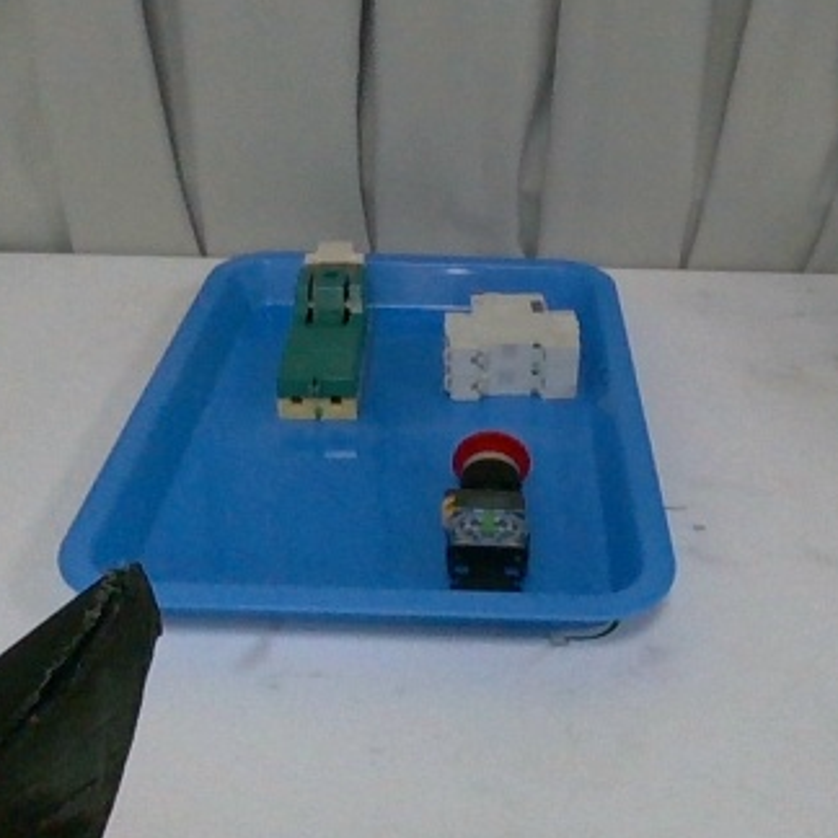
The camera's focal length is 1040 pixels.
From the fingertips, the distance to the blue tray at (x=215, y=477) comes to 44.7 cm.
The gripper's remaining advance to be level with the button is 28.9 cm.
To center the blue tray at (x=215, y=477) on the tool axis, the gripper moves 13.4 cm left and 24.4 cm down.
